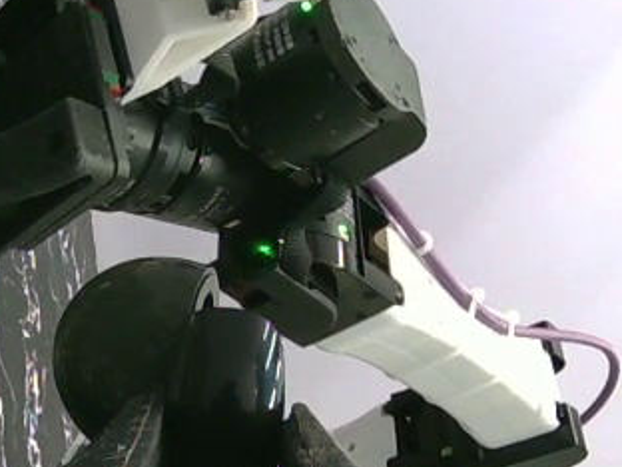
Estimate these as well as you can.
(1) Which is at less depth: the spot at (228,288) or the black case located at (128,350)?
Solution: black case located at (128,350)
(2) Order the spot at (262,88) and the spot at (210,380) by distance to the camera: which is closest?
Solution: spot at (210,380)
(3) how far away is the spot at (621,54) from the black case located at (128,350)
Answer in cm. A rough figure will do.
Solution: 84
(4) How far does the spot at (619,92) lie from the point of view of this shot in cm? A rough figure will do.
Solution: 88
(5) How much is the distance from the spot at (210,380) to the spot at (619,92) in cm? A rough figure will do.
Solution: 85
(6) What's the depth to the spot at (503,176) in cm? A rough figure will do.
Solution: 90
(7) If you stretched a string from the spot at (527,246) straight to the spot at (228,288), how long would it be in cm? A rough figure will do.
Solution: 64
